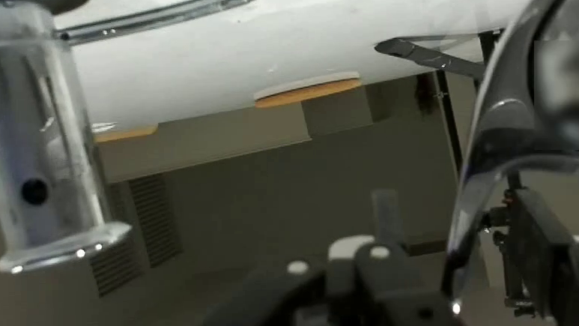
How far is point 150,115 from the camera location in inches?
31.41

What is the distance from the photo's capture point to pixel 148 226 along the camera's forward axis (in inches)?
276.48

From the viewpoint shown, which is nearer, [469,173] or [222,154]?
[469,173]

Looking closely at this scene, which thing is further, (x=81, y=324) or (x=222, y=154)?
(x=222, y=154)

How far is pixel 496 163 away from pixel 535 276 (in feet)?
0.140

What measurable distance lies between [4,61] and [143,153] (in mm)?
6324

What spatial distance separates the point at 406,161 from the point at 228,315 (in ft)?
22.327

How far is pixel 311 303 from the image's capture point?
0.115 meters

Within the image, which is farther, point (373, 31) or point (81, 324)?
point (81, 324)

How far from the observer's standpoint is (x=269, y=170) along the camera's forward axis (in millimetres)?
7064

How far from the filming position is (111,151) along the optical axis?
20.779 feet

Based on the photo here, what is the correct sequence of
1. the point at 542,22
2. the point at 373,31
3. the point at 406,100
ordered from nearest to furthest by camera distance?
the point at 542,22, the point at 373,31, the point at 406,100

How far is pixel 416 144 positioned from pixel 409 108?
0.462 m

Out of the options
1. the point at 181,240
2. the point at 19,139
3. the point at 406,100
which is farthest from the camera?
the point at 181,240

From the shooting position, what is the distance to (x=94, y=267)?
6114mm

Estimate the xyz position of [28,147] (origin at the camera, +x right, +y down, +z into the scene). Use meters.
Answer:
(-0.071, -0.004, 0.161)

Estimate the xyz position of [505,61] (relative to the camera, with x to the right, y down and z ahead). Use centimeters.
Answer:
(4.9, -2.3, 12.0)

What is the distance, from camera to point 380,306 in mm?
99

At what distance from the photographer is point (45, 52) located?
16.7cm

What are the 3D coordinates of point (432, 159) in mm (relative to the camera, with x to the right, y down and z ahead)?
(1782, -47, 6686)

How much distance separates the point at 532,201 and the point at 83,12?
0.566ft

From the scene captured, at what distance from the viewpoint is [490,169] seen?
0.395 feet

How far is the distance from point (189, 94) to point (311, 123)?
6217 mm
